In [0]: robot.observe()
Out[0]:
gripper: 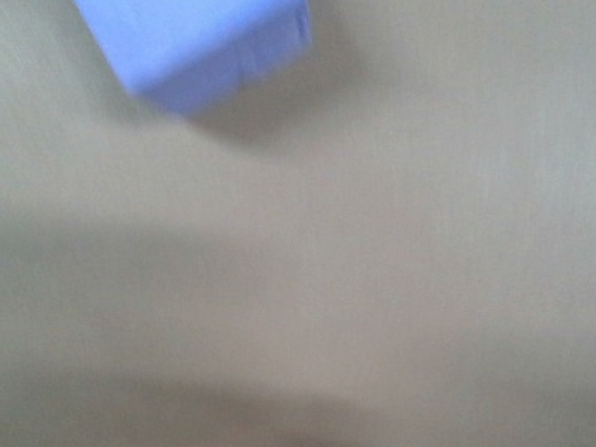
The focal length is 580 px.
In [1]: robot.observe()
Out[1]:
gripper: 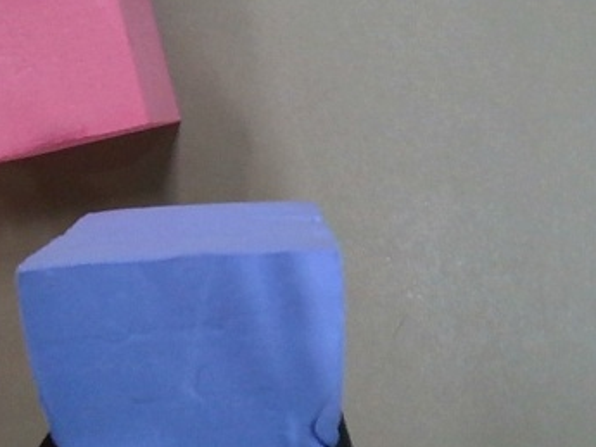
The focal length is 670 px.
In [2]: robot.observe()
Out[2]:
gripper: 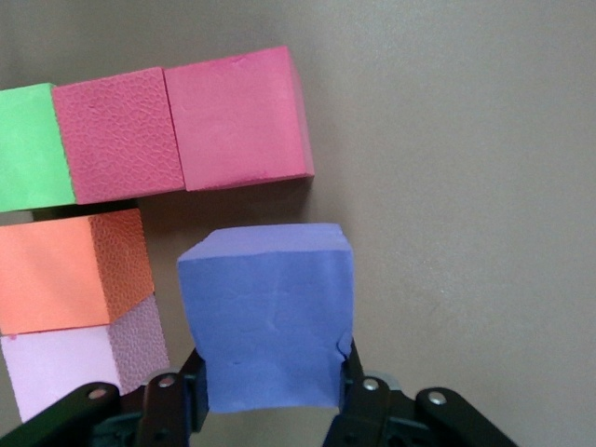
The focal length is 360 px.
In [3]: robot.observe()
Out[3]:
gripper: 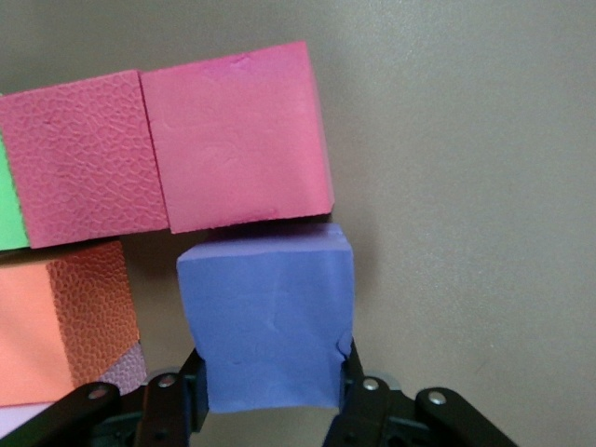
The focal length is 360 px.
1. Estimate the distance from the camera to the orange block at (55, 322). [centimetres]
around 14.6 centimetres
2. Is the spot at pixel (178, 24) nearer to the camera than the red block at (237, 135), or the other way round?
the red block at (237, 135)
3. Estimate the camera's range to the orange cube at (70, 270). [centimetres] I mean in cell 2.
around 18.9 centimetres
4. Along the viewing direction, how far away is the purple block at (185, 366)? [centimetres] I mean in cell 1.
around 12.3 centimetres
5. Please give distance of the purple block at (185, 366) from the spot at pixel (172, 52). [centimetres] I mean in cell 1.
around 15.2 centimetres
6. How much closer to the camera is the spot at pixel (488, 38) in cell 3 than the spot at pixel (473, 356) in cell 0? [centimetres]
6.2 centimetres
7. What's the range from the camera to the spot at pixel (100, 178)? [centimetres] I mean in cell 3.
around 13.4 centimetres
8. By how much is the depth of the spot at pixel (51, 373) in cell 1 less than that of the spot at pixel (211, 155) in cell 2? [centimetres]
5.3 centimetres
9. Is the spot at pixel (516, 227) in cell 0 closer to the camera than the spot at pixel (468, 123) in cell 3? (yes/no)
no
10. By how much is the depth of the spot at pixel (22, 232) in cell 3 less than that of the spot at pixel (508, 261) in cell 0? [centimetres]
8.5 centimetres
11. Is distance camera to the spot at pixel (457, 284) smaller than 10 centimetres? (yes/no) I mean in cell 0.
no
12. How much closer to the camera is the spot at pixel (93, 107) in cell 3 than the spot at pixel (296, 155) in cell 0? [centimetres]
9.9 centimetres
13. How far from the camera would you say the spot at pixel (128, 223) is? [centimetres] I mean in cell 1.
around 16.4 centimetres
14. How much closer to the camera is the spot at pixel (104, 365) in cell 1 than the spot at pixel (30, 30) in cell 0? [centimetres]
11.4 centimetres
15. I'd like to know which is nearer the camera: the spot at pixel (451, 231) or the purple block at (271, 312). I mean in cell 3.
the purple block at (271, 312)
